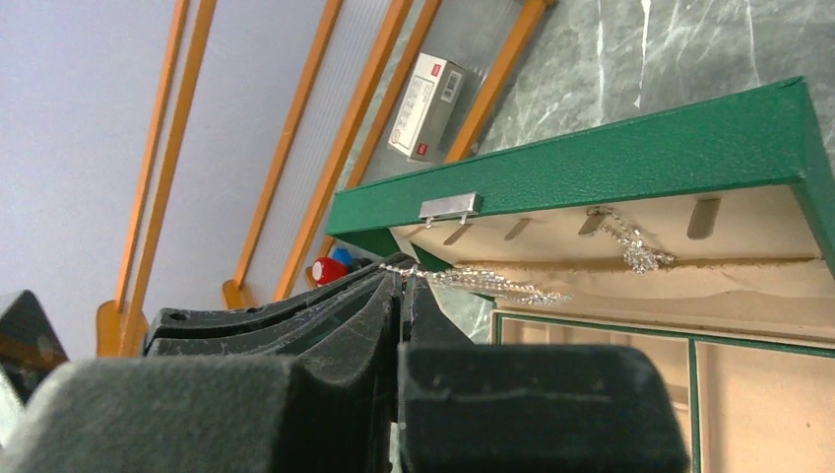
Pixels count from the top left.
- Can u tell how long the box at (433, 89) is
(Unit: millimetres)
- Approximately 114mm
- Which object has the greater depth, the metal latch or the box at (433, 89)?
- The box
